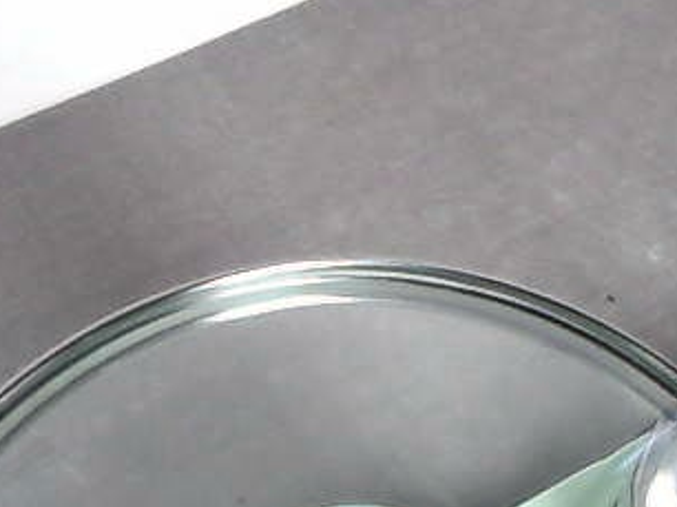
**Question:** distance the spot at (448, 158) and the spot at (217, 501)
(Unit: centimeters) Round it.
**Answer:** 25 centimeters

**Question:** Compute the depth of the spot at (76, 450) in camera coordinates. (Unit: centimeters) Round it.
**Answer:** 43 centimeters

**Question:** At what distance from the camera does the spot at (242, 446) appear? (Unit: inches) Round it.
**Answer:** 18 inches

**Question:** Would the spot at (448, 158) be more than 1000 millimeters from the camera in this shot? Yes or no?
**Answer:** No

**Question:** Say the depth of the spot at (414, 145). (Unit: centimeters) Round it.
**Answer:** 60 centimeters

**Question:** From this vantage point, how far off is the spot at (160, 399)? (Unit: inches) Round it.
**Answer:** 18 inches

